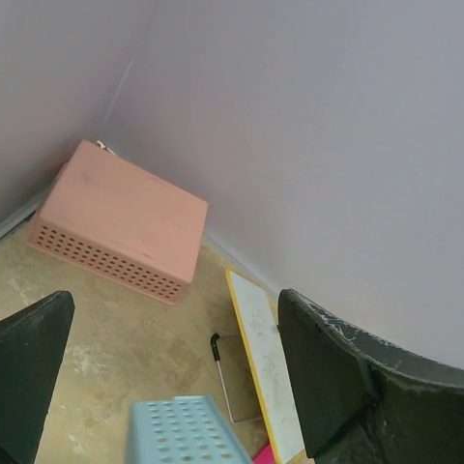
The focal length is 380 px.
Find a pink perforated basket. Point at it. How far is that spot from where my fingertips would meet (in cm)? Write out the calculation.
Where the fingertips would meet: at (174, 298), depth ≈ 14.8 cm
Pink perforated basket: at (111, 219), depth ≈ 62.2 cm
Forward = object depth - fingertip depth = 62.2 - 14.8 = 47.4 cm
Right of the fingertips ≈ -13.0 cm
Down from the fingertips ≈ -5.0 cm
Straight-line distance = √(forward² + right² + down²) = √(47.4² + (-13.0)² + (-5.0)²) = 49.4 cm
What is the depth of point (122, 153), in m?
0.806
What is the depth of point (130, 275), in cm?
64.4
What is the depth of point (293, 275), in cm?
81.0
